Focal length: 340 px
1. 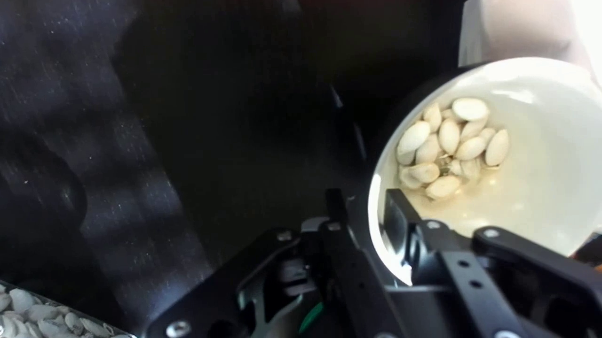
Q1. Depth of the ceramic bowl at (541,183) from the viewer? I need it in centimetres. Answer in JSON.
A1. {"value_cm": 16.7}

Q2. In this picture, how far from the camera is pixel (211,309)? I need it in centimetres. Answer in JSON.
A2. {"value_cm": 8.7}

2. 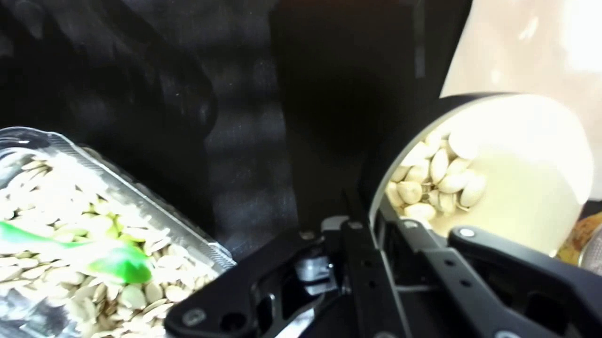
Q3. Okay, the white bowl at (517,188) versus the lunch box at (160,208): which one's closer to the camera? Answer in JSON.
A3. {"value": "white bowl"}

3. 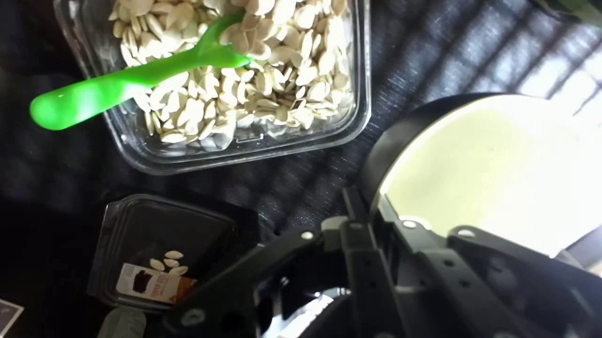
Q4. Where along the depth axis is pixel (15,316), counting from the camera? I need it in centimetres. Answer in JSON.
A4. {"value_cm": 41.3}

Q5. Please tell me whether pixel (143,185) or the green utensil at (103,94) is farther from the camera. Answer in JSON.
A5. {"value": "pixel (143,185)"}

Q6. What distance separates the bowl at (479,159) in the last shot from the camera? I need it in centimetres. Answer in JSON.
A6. {"value_cm": 17.9}

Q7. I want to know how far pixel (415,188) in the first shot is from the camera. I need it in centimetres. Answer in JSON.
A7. {"value_cm": 18.7}

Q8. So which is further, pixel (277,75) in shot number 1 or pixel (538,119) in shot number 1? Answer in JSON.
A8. {"value": "pixel (277,75) in shot number 1"}

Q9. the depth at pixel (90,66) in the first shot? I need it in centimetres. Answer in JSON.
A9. {"value_cm": 17.7}

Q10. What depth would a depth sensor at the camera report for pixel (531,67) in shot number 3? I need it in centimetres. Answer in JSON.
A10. {"value_cm": 31.2}

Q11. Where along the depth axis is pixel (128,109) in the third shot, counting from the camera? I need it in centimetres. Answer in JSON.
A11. {"value_cm": 24.9}

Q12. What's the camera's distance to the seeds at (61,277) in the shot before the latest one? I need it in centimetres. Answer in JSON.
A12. {"value_cm": 25.0}

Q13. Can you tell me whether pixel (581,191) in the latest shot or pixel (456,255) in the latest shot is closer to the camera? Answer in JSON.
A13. {"value": "pixel (456,255) in the latest shot"}

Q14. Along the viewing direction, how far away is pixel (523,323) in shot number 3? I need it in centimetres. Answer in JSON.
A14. {"value_cm": 7.4}

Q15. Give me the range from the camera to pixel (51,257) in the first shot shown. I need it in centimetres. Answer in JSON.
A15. {"value_cm": 21.7}

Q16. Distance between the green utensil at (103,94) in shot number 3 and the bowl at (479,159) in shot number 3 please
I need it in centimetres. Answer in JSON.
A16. {"value_cm": 22.0}

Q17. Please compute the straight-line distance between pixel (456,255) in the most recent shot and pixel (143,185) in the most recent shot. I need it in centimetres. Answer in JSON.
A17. {"value_cm": 30.5}

